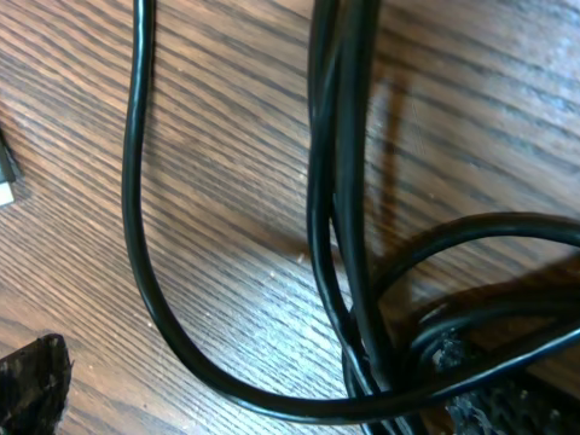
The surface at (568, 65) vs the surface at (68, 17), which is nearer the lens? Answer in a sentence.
I'd say the surface at (568, 65).
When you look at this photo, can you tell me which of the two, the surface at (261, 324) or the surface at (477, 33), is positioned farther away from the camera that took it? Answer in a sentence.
The surface at (261, 324) is farther.
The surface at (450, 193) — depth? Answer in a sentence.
It's 0.091 meters away.
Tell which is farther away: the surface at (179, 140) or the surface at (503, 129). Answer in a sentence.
The farther one is the surface at (179, 140).
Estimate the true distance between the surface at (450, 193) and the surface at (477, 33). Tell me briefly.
About 0.033 meters apart.
